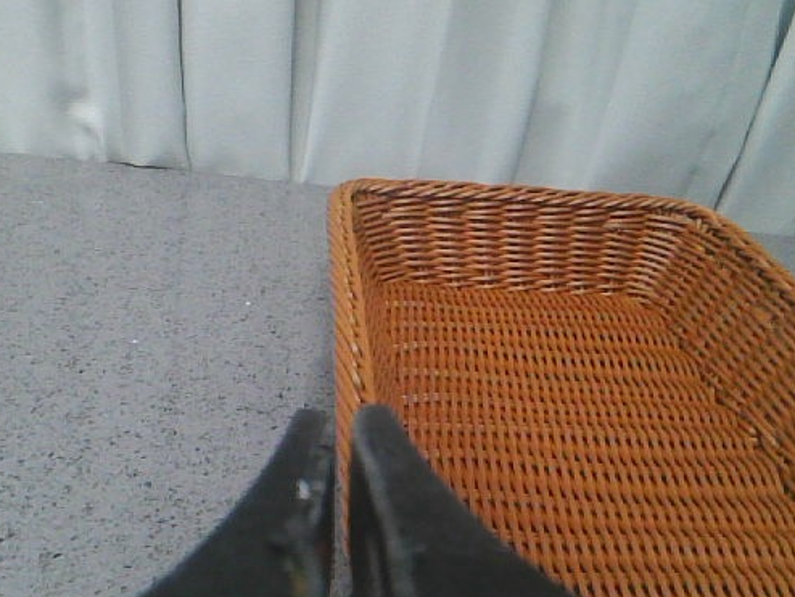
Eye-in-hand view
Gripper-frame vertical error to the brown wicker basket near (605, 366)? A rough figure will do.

The gripper should go 12 cm down.

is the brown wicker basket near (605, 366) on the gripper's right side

Yes.

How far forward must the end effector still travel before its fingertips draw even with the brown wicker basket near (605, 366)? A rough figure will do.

28 cm from the fingertips.

